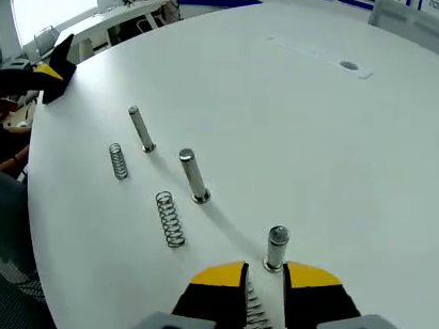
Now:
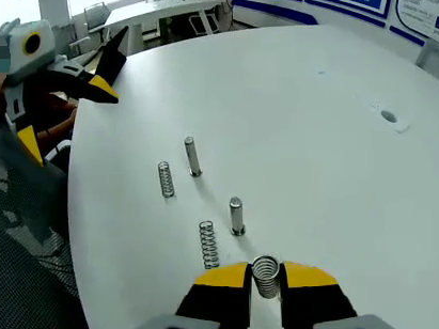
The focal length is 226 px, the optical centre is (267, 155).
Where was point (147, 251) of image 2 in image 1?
[108, 241]
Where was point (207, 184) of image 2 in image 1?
[162, 157]
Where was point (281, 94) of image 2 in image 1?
[232, 62]
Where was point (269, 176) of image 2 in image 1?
[228, 136]
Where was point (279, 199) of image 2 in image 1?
[242, 156]
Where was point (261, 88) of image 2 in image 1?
[210, 61]
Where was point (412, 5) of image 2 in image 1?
out of view
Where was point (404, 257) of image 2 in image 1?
[399, 195]
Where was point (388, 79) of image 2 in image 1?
[341, 37]
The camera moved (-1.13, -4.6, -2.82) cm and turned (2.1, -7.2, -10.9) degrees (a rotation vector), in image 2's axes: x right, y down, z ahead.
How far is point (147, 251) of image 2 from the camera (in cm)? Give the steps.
In image 1: (108, 241)
Lens distortion: too large to triangulate
Depth by eye: about 20.9 cm
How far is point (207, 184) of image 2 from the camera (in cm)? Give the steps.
In image 1: (162, 157)
Lens distortion: too large to triangulate
Depth by eye: about 28.3 cm
